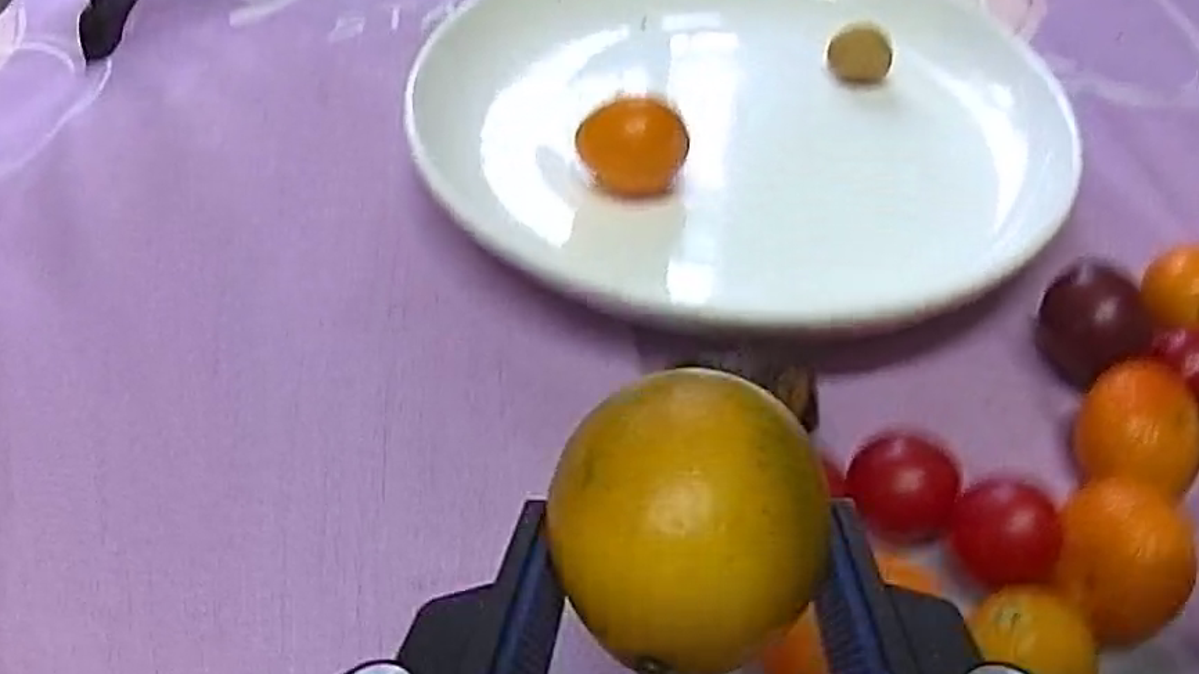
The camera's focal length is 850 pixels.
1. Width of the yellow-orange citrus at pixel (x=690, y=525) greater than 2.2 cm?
yes
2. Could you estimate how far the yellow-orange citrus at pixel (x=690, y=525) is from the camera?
Close to 9.7 cm.
